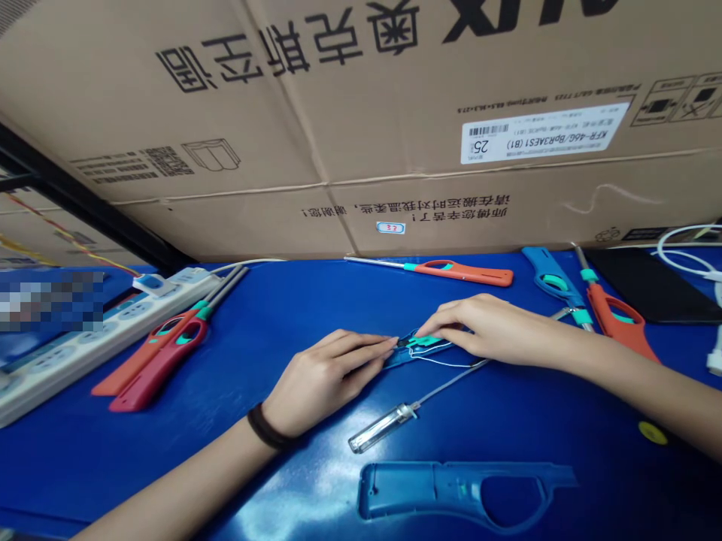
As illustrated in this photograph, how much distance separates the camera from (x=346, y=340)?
9.47 inches

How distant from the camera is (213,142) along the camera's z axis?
311 mm

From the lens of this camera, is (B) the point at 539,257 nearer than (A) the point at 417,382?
No

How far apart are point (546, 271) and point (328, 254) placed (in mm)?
351

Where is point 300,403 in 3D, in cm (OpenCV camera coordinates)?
(-4.6, 14.2, 20.5)

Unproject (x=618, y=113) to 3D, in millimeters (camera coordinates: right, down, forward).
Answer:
(235, -191, 186)

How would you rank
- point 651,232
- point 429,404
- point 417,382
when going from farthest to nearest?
1. point 651,232
2. point 417,382
3. point 429,404

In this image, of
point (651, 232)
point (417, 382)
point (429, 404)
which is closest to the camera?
point (429, 404)

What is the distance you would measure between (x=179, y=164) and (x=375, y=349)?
38.7 centimetres

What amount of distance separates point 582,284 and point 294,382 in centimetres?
35.7

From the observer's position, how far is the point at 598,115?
191 mm

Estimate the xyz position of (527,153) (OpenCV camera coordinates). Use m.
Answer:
(0.178, -0.165, 0.232)

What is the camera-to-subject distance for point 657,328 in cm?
20.5

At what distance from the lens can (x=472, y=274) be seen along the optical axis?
0.319 m

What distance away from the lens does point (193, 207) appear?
1.375ft

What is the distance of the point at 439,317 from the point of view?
0.213 m

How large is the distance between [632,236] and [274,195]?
0.528m

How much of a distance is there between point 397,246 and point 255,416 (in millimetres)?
317

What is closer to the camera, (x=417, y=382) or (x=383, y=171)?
(x=417, y=382)

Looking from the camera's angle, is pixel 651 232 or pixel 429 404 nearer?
pixel 429 404

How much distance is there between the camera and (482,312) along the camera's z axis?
176 millimetres

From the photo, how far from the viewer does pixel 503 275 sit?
0.992 feet

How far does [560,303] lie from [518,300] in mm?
49
